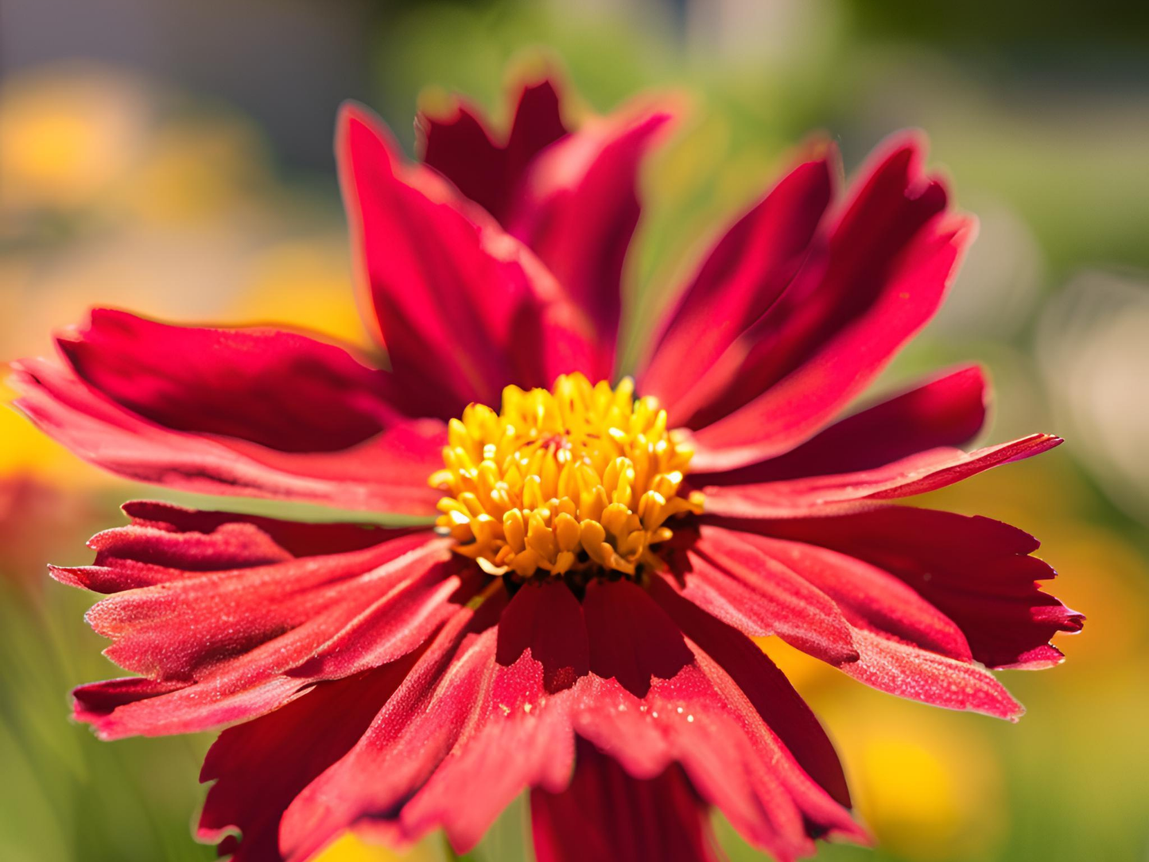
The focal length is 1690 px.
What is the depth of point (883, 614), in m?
0.07
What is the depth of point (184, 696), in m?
0.06
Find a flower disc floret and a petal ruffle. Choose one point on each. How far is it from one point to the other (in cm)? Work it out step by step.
Flower disc floret: at (563, 479), depth: about 7.3 cm
Petal ruffle: at (232, 456), depth: about 7.2 cm
Offset across the image: about 1.4 cm
Depth offset = 7.3 - 7.2 = 0.1 cm
Total distance = sqrt(offset across the image^2 + depth offset^2) = sqrt(1.4^2 + 0.1^2) = 1.4 cm
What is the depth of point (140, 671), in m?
0.06
